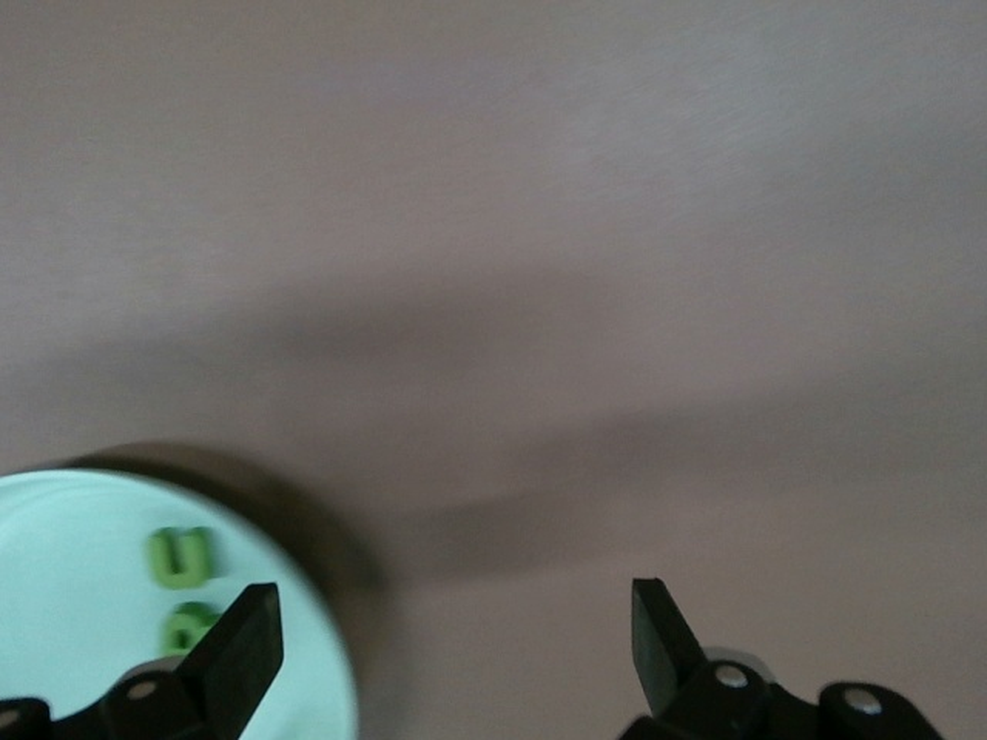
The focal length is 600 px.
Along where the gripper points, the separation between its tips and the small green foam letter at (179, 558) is 7.4 cm.
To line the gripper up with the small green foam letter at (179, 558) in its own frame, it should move 11.6 cm to the left and 2.4 cm down.
